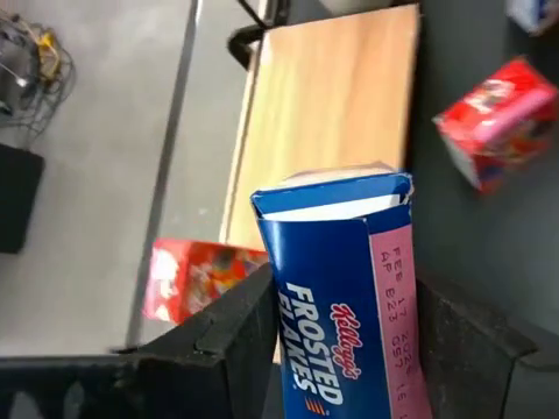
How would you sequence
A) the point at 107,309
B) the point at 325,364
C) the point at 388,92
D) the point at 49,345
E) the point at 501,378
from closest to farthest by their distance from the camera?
the point at 501,378 < the point at 325,364 < the point at 388,92 < the point at 107,309 < the point at 49,345

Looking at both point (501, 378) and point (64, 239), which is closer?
point (501, 378)

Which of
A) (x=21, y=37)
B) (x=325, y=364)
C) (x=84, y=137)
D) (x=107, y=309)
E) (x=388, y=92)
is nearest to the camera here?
(x=325, y=364)

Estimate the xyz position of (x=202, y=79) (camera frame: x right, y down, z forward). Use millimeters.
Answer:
(-370, -628, 1861)

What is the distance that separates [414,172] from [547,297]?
17.6 centimetres

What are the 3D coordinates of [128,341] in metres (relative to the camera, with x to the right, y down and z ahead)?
(-0.676, 0.597, 1.743)

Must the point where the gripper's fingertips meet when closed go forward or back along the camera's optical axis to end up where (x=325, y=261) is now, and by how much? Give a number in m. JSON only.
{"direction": "back", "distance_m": 0.026}

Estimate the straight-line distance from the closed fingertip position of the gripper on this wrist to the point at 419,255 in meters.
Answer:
0.308

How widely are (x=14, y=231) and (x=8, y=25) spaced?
155.5 cm

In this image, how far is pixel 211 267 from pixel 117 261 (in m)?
1.720

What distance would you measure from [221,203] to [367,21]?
1.271 m

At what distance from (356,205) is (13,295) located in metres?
2.731

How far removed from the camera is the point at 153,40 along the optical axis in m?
2.125

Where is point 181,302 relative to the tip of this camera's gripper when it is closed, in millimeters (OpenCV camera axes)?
(-100, 57, 212)

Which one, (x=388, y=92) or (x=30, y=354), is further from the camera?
(x=30, y=354)

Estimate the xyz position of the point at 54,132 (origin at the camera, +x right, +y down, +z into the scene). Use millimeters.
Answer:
(-1384, -477, 2427)

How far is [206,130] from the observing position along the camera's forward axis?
1.775 meters

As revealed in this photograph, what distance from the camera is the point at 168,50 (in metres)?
2.042

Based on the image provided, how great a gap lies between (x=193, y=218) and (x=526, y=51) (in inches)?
58.48

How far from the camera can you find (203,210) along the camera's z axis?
1.684m

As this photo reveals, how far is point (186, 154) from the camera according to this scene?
5.925ft

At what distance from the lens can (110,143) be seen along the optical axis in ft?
6.964

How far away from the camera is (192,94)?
1873 millimetres

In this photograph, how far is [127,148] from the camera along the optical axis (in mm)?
2038

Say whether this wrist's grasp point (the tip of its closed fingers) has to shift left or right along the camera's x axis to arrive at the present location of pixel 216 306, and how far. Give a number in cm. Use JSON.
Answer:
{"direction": "left", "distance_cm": 3.1}

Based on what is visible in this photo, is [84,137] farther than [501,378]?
Yes

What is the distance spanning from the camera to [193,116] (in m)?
1.836
